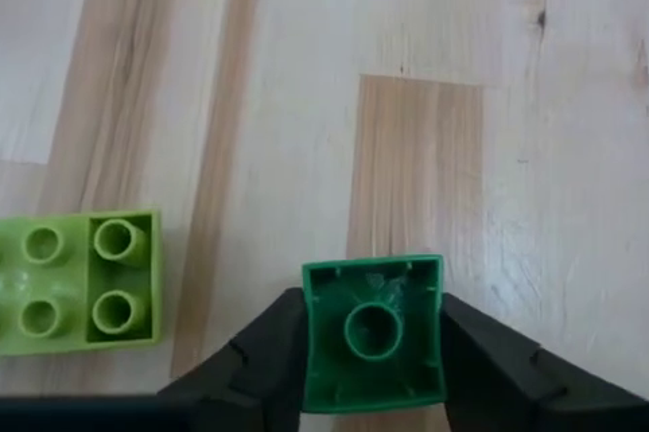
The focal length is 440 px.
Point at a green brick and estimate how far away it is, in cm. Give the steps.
Location: (373, 295)
Edges: (371, 258), (374, 409)
Size in pixels = sqrt((374 - 371)**2 + (409 - 258)**2) = 151 px
Physical size ~ 3.2 cm
Depth = focal length * physical size / size in pixels = 440 * 3.2 / 151 = 9.3 cm
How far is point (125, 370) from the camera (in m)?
0.12
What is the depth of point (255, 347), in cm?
7.4
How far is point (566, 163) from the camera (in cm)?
12.8
